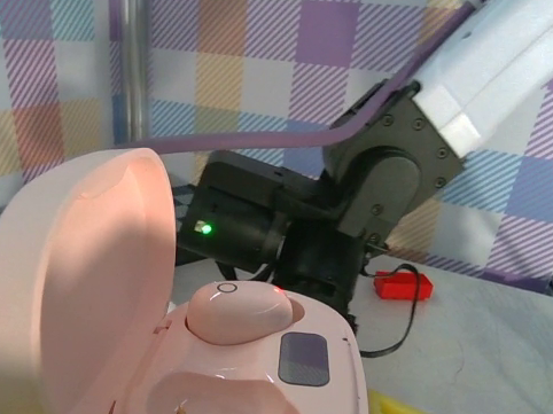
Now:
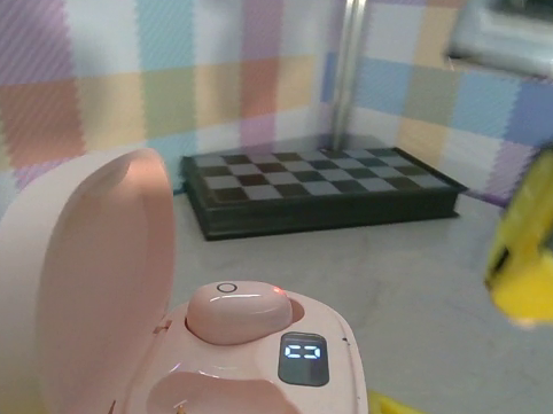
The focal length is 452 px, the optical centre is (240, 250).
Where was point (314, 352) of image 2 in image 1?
moved
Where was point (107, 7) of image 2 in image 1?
out of view
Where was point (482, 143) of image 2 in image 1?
hidden
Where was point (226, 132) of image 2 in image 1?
[7, 185]
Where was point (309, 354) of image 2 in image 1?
moved
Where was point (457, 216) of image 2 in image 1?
hidden
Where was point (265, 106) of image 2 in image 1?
[50, 153]
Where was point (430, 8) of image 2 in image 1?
[202, 54]
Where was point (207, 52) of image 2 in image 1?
out of view
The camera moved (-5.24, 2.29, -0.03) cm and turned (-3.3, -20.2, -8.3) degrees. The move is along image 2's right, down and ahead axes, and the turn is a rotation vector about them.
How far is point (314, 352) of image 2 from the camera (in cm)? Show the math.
In image 1: it moved, so can't triangulate
Estimated depth ≈ 8.0 cm
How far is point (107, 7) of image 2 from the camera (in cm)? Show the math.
In image 1: out of view, so can't triangulate
Estimated depth ≈ 50.3 cm
